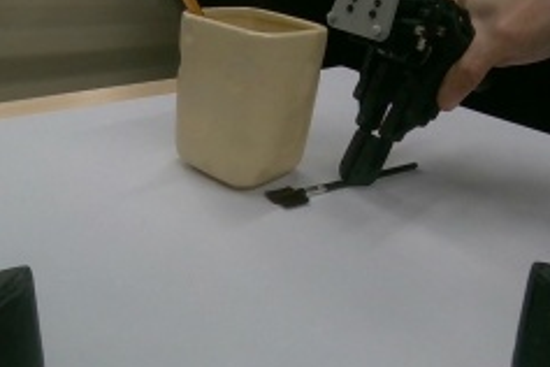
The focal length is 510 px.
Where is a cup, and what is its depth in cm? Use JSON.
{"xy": [247, 94], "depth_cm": 32.7}
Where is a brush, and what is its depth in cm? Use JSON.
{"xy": [309, 193], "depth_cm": 38.0}
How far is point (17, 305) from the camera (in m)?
0.08
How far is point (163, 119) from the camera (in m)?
0.47
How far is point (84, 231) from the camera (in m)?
0.31
